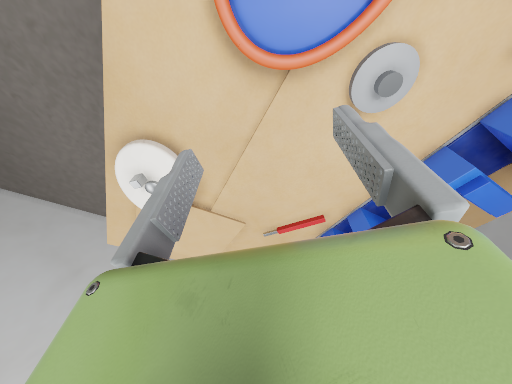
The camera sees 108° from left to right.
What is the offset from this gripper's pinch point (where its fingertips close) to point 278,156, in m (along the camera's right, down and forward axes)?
(0.057, -0.058, 0.361)

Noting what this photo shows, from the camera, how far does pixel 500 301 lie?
0.030 m

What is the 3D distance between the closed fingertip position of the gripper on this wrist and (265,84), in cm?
31.4

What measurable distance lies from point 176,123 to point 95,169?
5.178 ft

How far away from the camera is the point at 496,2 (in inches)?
11.84

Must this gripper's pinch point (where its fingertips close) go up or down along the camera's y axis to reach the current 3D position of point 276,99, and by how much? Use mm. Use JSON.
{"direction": "up", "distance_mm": 163}

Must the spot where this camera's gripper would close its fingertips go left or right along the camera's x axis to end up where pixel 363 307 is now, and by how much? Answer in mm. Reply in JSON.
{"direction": "right", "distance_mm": 17}

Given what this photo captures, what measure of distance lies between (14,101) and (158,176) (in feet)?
5.009

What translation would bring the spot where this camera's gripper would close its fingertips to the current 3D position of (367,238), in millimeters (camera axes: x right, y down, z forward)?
(23, 48, -98)

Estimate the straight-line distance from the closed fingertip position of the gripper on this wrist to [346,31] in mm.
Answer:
293

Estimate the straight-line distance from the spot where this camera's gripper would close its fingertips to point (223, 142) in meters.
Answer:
0.366

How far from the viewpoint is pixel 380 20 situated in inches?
12.47

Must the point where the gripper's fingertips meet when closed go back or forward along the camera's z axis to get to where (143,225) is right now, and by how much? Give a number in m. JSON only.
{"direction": "back", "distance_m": 0.050}

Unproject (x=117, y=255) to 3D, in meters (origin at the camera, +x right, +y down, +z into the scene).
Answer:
(-0.061, 0.028, 0.082)

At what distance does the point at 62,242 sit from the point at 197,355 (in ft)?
7.878

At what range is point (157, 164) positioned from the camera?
1.597ft

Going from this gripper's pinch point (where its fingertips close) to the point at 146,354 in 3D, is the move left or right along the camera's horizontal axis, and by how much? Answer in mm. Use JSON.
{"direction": "left", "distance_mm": 26}

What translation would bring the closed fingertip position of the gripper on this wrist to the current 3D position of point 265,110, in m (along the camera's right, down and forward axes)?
(0.018, -0.150, 0.287)

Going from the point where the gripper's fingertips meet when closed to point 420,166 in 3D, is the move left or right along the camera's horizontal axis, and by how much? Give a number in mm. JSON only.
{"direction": "right", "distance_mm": 57}

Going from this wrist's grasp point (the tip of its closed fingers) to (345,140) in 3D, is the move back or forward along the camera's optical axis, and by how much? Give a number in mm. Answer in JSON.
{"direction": "back", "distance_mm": 32}
